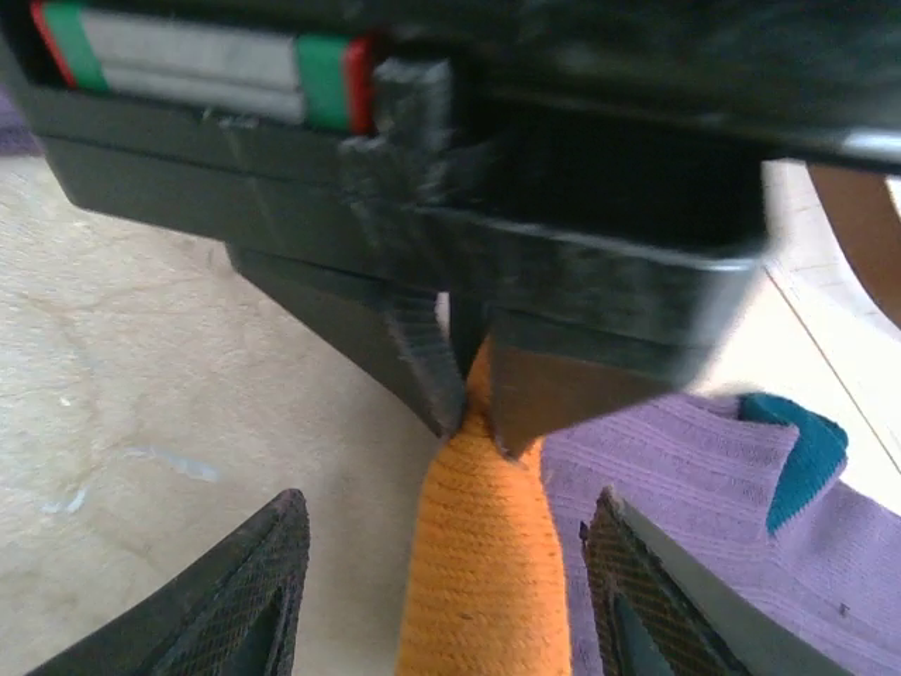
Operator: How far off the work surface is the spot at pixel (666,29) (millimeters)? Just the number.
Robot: 106
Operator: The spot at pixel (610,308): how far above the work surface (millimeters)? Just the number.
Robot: 93
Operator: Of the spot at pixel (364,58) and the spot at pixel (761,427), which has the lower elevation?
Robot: spot at pixel (761,427)
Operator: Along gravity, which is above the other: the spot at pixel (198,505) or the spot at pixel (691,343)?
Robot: spot at pixel (691,343)
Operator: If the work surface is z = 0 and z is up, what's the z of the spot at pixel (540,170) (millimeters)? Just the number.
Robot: 91
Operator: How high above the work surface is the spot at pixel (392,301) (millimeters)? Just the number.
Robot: 73
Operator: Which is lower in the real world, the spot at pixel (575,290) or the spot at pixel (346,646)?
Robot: spot at pixel (346,646)
